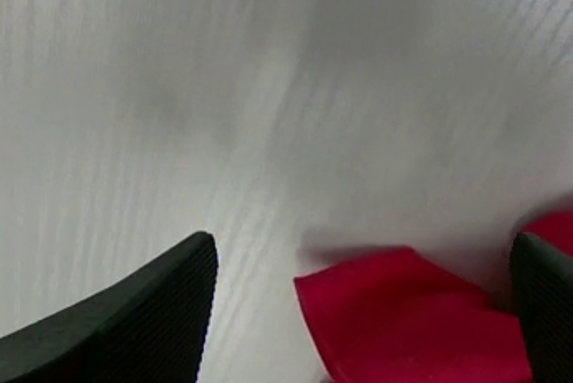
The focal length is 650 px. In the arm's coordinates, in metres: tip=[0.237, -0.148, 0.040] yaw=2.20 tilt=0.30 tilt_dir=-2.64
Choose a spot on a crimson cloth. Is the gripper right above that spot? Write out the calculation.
Crimson cloth: pixel (438, 362)
Going straight down, the gripper lands at: (357, 172)
Offset right in the image ≈ 0.021 m
Offset up in the image ≈ -0.044 m
Image right, in the arm's axes = (cos(yaw), sin(yaw)) = (cos(2.20), sin(2.20)) = (-0.589, 0.808)
Image up, in the arm's axes = (-sin(yaw), cos(yaw)) = (-0.808, -0.589)
Move = offset right * image right + offset up * image up = 0.021 * (-0.589, 0.808) + (-0.044) * (-0.808, -0.589) = (0.023, 0.043) m
New position = tip + move = (0.237, -0.148) + (0.023, 0.043) = (0.260, -0.105) m
Length of the move = sqrt(0.023^2 + 0.043^2) = 0.049 m
Lined up (within 0.02 m)? 0.049 >= 0.02, so no
